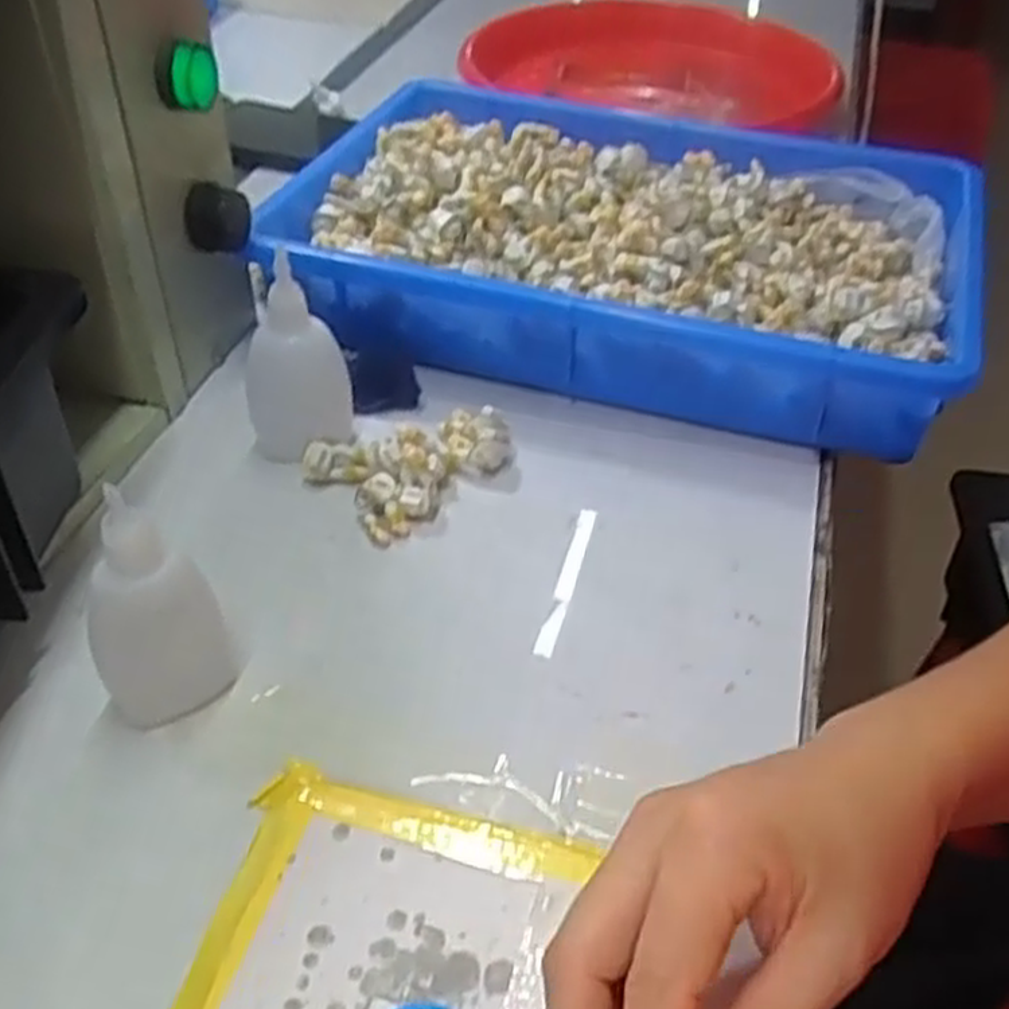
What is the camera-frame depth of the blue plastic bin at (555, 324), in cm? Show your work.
Edges: (251, 214), (984, 343)
Physical span across the line of sight ≈ 42.3 cm
Span in pixels = √((984 - 251)² + (343 - 214)²) = 744 px
Focal length ≈ 1010 px
Distance from the camera = focal length · physical span / span in pixels = 1010 · 42.3 / 744 = 57.4 cm
